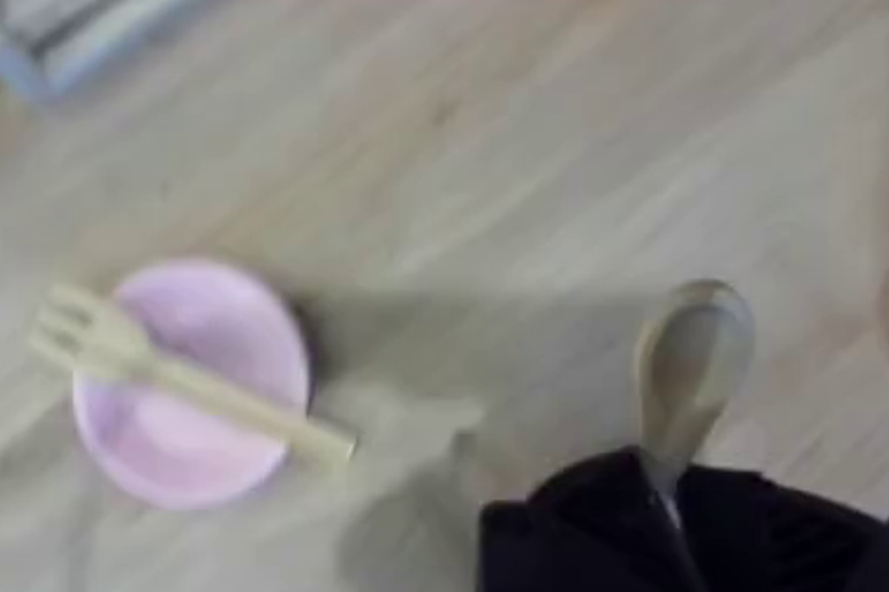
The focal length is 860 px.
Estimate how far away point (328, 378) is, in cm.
30.2
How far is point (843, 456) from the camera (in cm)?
30.7
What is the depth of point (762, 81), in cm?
30.5
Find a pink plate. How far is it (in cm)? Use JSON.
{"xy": [187, 442], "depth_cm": 29.7}
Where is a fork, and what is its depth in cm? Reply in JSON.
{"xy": [187, 385], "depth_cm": 29.6}
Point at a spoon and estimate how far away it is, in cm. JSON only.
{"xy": [692, 385], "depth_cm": 20.0}
